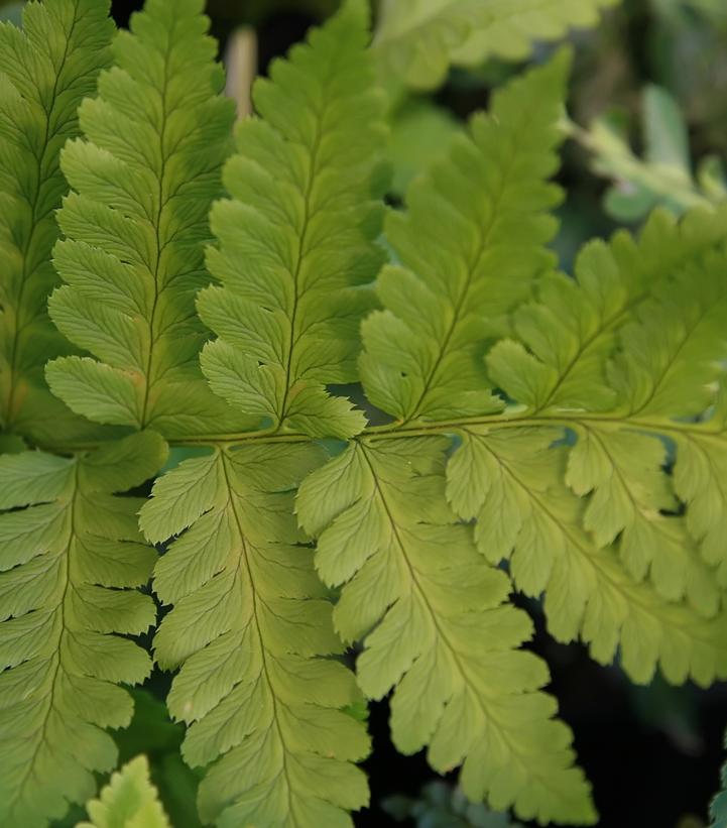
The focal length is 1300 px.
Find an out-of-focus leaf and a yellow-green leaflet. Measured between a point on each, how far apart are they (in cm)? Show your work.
Out-of-focus leaf: at (654, 163), depth ≈ 27.2 cm
Yellow-green leaflet: at (440, 630), depth ≈ 16.4 cm
Difference across the image ≈ 9.5 cm
Depth difference = 27.2 - 16.4 = 10.8 cm
Straight-line distance = sqrt(difference across the image^2 + depth difference^2) = sqrt(9.5^2 + 10.8^2) = 14.4 cm
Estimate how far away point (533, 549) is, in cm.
16.6
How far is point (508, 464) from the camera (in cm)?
16.8
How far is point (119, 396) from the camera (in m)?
0.175
